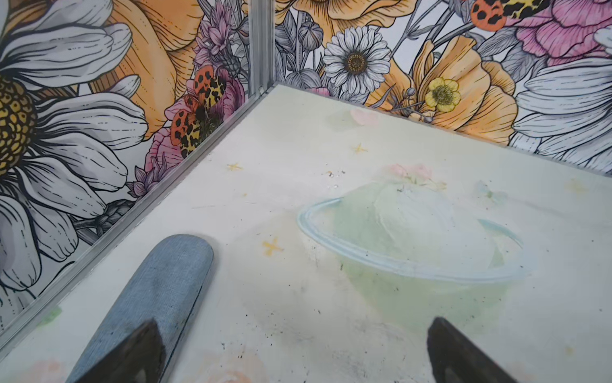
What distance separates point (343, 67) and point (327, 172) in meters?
0.254

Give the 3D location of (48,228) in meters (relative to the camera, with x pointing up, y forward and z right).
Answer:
(-0.036, 0.275, -0.270)

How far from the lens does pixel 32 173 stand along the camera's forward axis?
24.6 centimetres

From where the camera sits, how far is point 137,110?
1.089 feet

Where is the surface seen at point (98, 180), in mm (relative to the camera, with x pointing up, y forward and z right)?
(12, 313, -246)

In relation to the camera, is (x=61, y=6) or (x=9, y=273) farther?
(x=9, y=273)

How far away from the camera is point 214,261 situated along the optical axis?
287 mm

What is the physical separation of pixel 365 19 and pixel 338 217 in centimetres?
34.4

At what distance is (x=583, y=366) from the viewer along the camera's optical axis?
259mm

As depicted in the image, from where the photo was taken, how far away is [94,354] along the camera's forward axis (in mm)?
193

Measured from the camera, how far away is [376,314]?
268 millimetres

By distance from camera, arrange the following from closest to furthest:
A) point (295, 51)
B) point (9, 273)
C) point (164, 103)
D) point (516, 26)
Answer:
1. point (9, 273)
2. point (164, 103)
3. point (516, 26)
4. point (295, 51)

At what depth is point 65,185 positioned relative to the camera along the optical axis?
0.278m

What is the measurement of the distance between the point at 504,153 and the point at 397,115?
0.192 meters

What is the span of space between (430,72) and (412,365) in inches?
17.21

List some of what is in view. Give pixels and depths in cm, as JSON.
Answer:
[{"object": "table", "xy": [546, 325], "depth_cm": 27.9}]

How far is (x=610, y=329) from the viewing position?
284 millimetres
